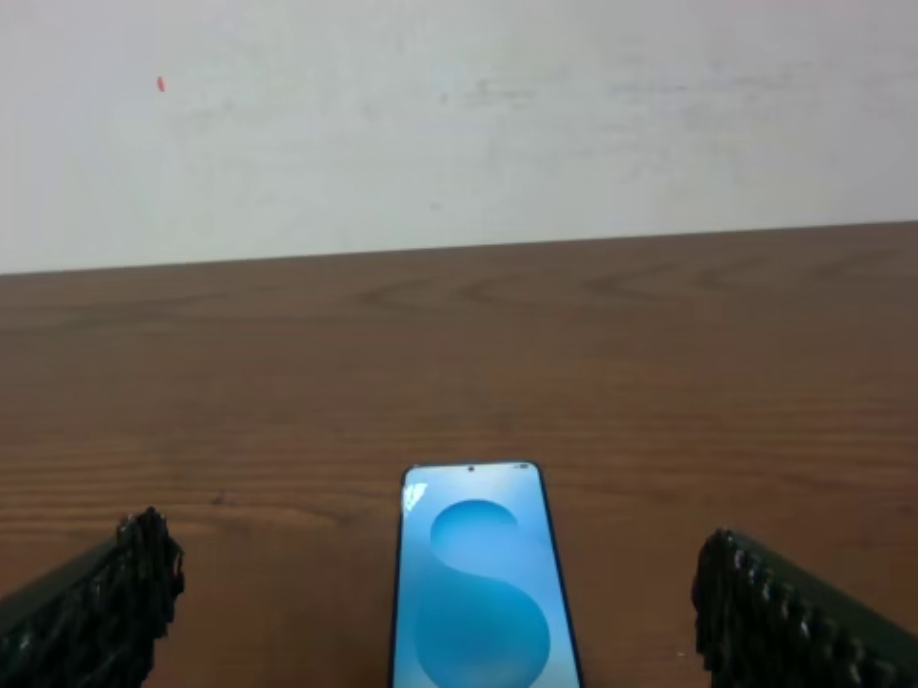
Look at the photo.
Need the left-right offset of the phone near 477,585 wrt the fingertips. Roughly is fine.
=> Maybe 19 mm to the right.
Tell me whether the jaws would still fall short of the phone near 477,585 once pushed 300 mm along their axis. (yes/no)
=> No
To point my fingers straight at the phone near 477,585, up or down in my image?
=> It has to go down to point at the phone near 477,585.
